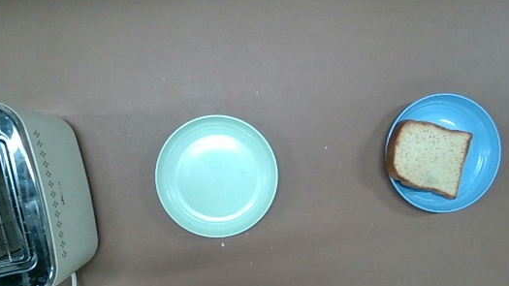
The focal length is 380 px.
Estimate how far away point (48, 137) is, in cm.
50.5
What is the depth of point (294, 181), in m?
0.638
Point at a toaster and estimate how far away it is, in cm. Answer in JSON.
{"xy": [50, 196], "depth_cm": 47.2}
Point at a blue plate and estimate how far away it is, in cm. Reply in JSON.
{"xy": [481, 151], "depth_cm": 63.4}
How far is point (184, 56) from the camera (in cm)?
61.8
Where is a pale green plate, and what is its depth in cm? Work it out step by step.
Pixel: (216, 175)
Edges: (216, 115), (216, 238)
Apparent size = 238 − 115 = 123 px
Real size ≈ 20.0 cm
Depth = focal length × real size ÷ apparent size = 380 × 20.0 ÷ 123 = 61.8 cm
